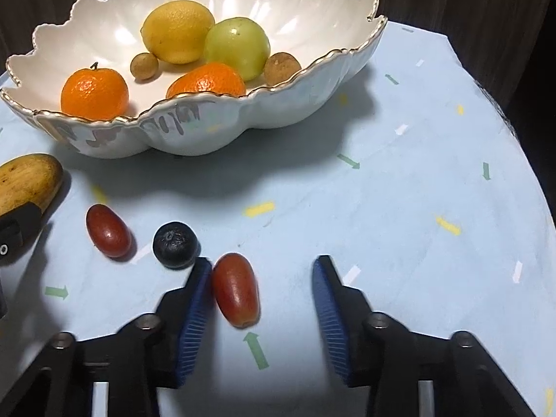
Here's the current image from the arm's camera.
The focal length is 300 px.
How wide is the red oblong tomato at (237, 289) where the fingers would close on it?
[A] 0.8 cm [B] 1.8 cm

B

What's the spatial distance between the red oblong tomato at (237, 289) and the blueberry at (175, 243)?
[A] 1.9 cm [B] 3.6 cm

B

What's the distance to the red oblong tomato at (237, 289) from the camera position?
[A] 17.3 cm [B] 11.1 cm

B

